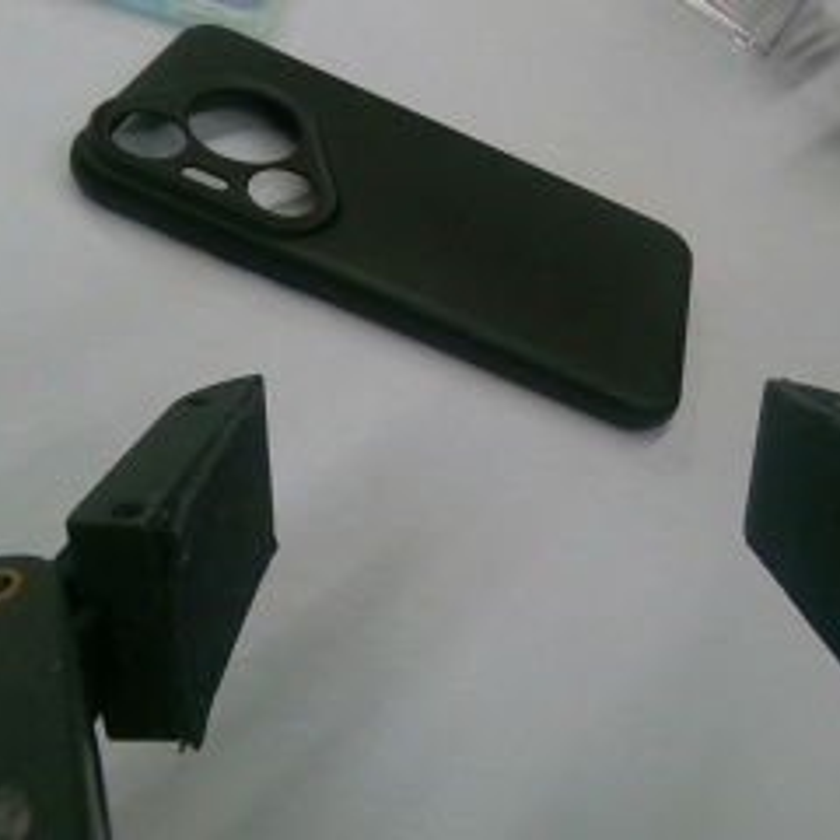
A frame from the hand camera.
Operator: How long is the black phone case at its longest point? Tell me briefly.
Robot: Probably 16.1 cm.
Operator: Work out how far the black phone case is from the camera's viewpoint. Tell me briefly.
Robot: The camera is 20.2 cm from the black phone case.
